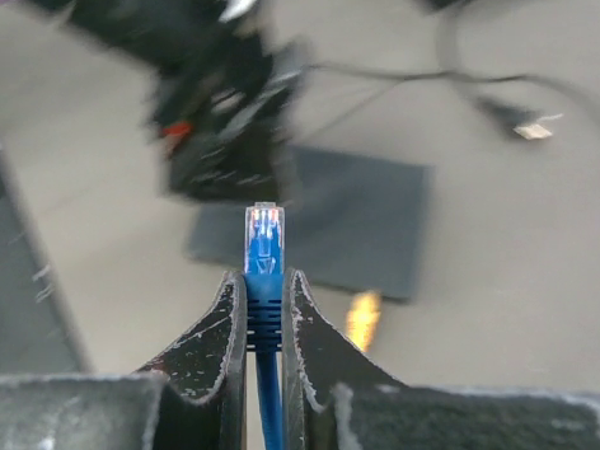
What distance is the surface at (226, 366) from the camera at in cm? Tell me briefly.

I'd say 7.9 cm.

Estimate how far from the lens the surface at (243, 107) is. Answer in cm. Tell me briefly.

The surface at (243, 107) sits about 22.4 cm away.

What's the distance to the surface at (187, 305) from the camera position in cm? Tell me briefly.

Maybe 35.3 cm.

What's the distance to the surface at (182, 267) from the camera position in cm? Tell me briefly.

36.5 cm, roughly.

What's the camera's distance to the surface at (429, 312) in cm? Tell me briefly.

Roughly 34.5 cm from the viewpoint.

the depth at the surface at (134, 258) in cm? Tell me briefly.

It's 36.9 cm away.

